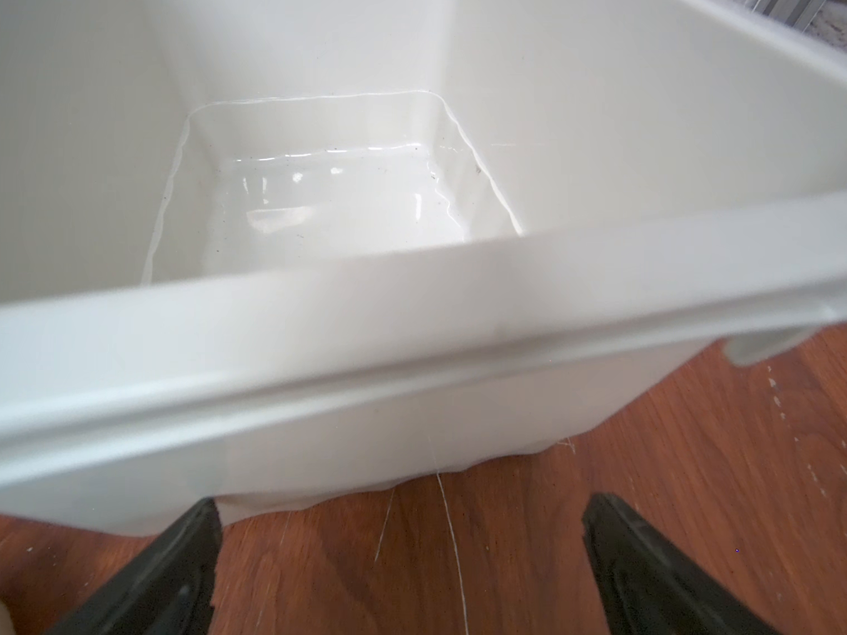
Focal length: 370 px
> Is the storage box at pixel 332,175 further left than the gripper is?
yes
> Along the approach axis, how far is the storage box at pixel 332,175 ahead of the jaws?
0.227 metres ahead.
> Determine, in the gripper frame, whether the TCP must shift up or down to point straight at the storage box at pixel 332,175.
Move up.
